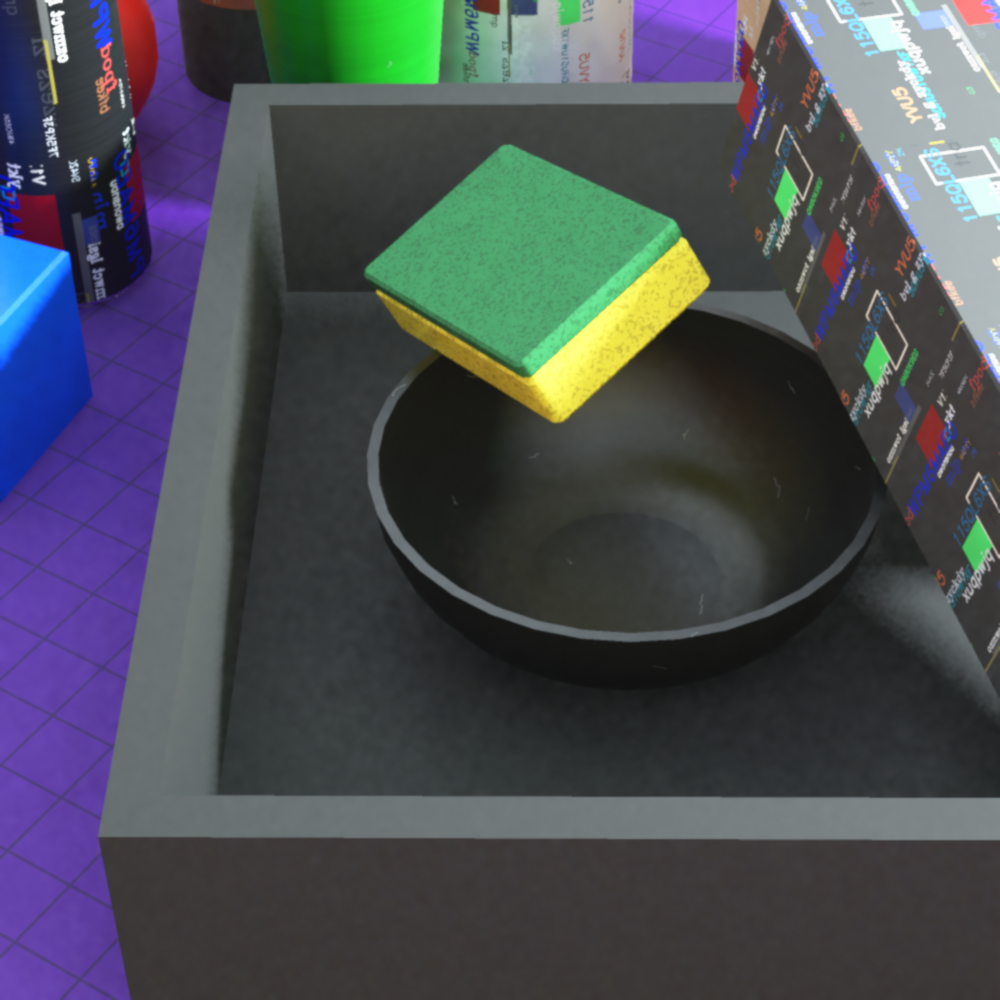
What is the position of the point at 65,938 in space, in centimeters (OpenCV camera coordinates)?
(-10.8, 10.9, 60.4)

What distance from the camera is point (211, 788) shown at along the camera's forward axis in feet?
2.036

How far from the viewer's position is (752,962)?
1.827ft

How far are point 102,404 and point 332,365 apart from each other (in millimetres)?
73

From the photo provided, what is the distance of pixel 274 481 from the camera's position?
0.723 m

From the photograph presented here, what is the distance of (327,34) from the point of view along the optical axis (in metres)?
0.766

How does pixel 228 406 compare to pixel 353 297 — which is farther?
pixel 353 297

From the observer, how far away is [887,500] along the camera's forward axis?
71.3 cm

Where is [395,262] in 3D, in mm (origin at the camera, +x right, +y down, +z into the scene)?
(-30, -67, 688)

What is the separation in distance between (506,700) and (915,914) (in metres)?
0.150

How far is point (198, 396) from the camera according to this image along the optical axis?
2.102 feet

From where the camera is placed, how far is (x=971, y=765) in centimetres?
63.7

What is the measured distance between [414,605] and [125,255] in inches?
6.97

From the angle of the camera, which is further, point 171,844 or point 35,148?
point 35,148

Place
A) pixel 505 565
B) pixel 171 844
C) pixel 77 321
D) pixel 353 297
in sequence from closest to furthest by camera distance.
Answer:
pixel 171 844
pixel 505 565
pixel 77 321
pixel 353 297

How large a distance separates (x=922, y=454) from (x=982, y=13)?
0.423ft

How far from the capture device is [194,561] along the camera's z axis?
0.594 meters
